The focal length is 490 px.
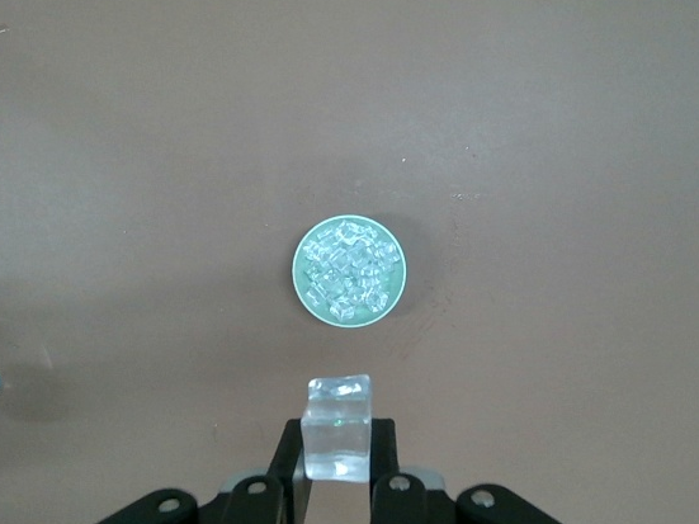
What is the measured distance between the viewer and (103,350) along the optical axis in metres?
0.665

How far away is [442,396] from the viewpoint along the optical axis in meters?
0.648

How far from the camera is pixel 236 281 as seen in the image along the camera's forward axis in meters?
0.642

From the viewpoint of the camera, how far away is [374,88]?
600mm

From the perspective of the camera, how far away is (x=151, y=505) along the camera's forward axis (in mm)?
109

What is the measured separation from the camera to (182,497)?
11.3cm

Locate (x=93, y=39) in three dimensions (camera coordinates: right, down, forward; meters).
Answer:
(-0.312, -0.271, 0.611)

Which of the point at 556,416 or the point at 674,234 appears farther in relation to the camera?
the point at 556,416

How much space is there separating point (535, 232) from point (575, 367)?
188 mm

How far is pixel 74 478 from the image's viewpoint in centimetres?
69.4

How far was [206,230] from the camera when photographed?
2.083 ft

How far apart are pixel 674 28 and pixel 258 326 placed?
2.075 feet

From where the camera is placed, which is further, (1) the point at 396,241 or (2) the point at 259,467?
(2) the point at 259,467

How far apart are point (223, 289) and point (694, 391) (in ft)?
2.097

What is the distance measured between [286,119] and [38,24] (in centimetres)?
32.0

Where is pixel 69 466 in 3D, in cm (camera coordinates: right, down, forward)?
(-38.9, 28.4, 69.1)

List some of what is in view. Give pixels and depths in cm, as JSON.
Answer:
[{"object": "green dish", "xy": [349, 272], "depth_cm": 59.3}]
